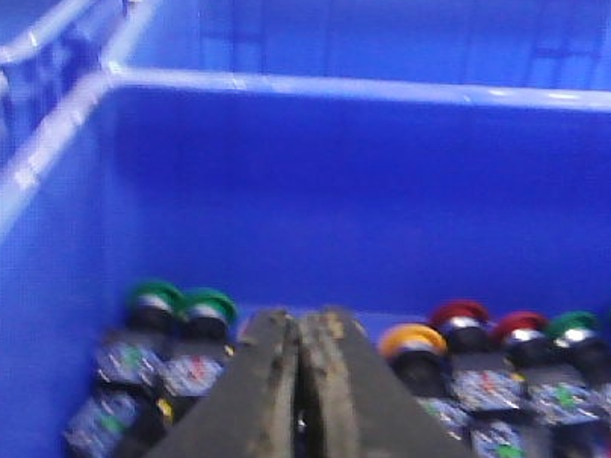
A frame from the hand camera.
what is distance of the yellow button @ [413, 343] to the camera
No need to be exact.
The depth is 17 inches.
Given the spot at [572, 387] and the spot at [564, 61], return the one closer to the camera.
Going with the spot at [572, 387].
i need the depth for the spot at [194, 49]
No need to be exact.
The depth is 27 inches.
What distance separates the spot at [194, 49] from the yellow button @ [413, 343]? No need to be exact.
They're about 15 inches apart.
